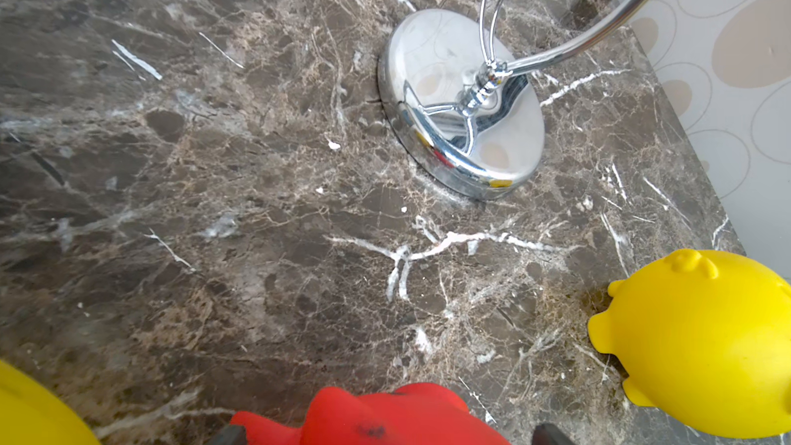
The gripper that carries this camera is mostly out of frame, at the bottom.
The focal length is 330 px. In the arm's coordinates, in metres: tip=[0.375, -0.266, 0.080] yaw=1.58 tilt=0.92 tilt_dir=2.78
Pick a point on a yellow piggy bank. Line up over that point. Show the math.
Yellow piggy bank: at (725, 351)
Where the gripper would land: (386, 443)
Error right in the image ≈ 0.205 m
Error up in the image ≈ 0.031 m
Image right, in the arm's axes = (cos(yaw), sin(yaw)) = (cos(1.58), sin(1.58)) = (-0.009, 1.000)
Image up, in the arm's axes = (-sin(yaw), cos(yaw)) = (-1.000, -0.009)
Move = error right × image right + error up × image up = 0.205 × (-0.009, 1.000) + 0.031 × (-1.000, -0.009) = (-0.033, 0.205) m
New position = tip + move = (0.375, -0.266) + (-0.033, 0.205) = (0.342, -0.061) m
Distance to move = √((-0.033)² + 0.205²) = 0.208 m
Lined up already (within 0.02 m)? 0.208 ≥ 0.02, so no
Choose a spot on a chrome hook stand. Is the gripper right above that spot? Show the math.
Chrome hook stand: at (464, 113)
Where the gripper would land: (386, 443)
Error right in the image ≈ 0.084 m
Error up in the image ≈ 0.182 m
Image right, in the arm's axes = (cos(yaw), sin(yaw)) = (cos(1.58), sin(1.58)) = (-0.009, 1.000)
Image up, in the arm's axes = (-sin(yaw), cos(yaw)) = (-1.000, -0.009)
Move = error right × image right + error up × image up = 0.084 × (-0.009, 1.000) + 0.182 × (-1.000, -0.009) = (-0.183, 0.082) m
New position = tip + move = (0.375, -0.266) + (-0.183, 0.082) = (0.192, -0.184) m
Distance to move = √((-0.183)² + 0.082²) = 0.201 m
Lined up (within 0.02 m)? 0.201 ≥ 0.02, so no
